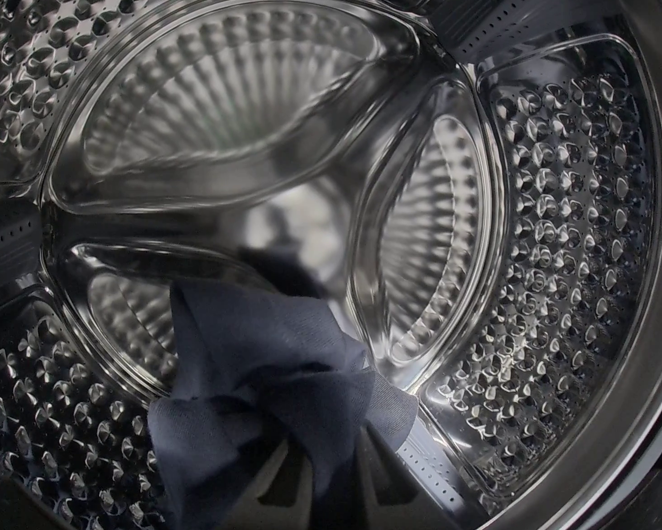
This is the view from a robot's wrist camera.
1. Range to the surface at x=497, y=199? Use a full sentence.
The camera sees the surface at x=497, y=199 at a depth of 253 mm.
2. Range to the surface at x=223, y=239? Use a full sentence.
The camera sees the surface at x=223, y=239 at a depth of 181 mm.
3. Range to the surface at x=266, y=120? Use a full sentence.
The camera sees the surface at x=266, y=120 at a depth of 175 mm.
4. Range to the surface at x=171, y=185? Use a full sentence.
The camera sees the surface at x=171, y=185 at a depth of 165 mm.
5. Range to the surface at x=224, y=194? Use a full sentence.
The camera sees the surface at x=224, y=194 at a depth of 174 mm.
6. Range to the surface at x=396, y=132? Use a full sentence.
The camera sees the surface at x=396, y=132 at a depth of 202 mm.
